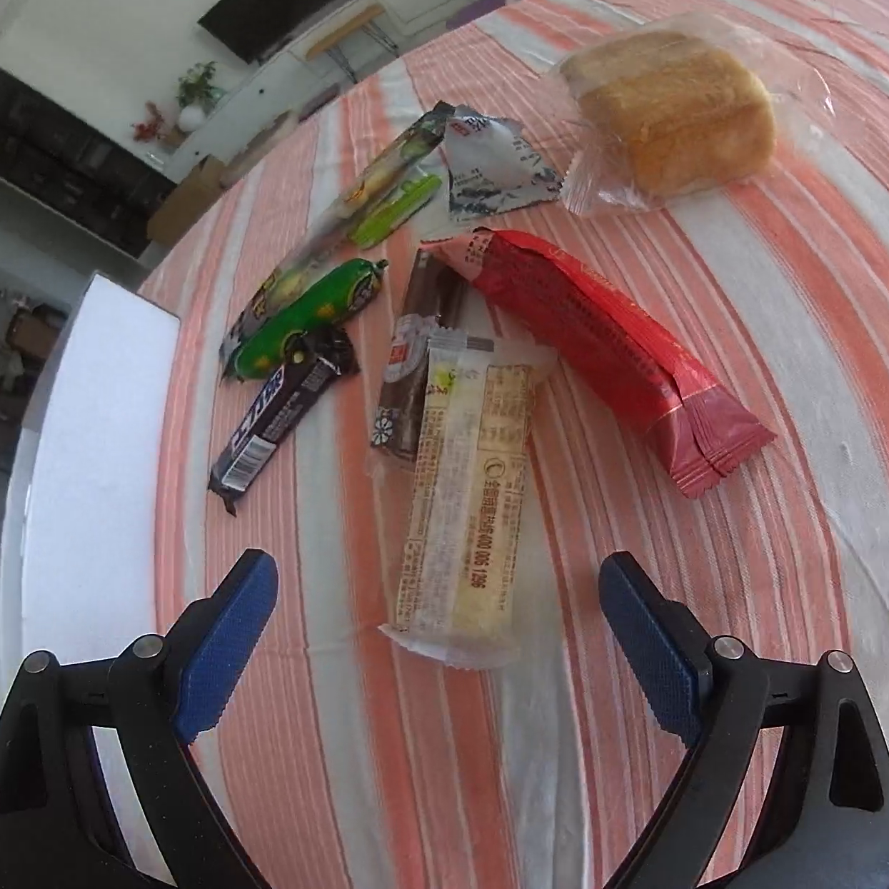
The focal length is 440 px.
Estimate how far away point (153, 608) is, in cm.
23.3
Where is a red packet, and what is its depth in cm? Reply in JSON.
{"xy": [598, 346], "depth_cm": 11.0}
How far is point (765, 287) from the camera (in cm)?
10.9
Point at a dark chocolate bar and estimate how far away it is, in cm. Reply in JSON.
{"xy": [280, 410], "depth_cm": 18.7}
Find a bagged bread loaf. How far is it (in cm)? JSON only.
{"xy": [677, 126], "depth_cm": 9.9}
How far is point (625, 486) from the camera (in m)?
0.119
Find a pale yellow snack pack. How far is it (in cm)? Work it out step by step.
Location: (470, 489)
Edge pixels: (413, 493), (521, 512)
Size in the image = sqrt((521 - 413)**2 + (512 - 493)**2) = 110 px
True size ~ 3.5 cm
Depth = focal length * true size / size in the image = 440 * 3.5 / 110 = 14.0 cm
